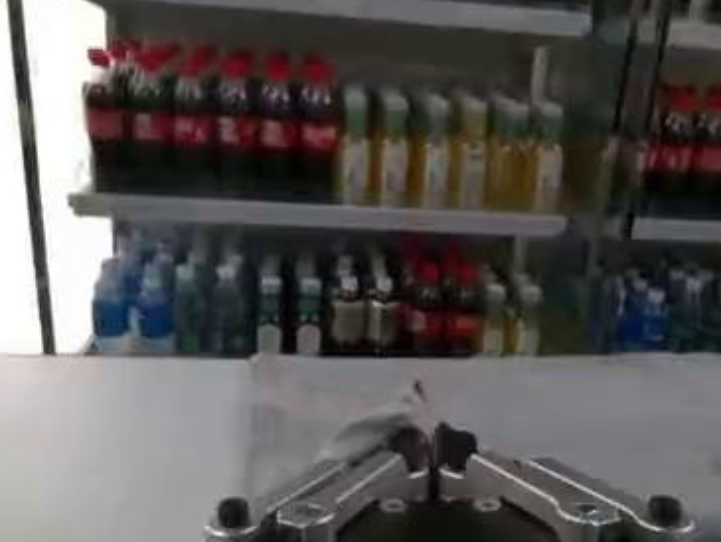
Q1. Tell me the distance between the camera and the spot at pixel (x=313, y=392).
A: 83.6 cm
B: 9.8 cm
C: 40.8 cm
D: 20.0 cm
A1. C

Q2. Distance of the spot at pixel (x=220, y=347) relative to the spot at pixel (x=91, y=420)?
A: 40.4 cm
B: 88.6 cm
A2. B

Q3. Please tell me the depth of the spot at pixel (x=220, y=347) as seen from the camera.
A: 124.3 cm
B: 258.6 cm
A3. A

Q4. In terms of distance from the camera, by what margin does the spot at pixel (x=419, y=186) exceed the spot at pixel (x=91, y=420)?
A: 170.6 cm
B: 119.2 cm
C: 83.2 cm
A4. C

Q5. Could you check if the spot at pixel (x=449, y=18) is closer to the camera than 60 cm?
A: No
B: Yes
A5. A

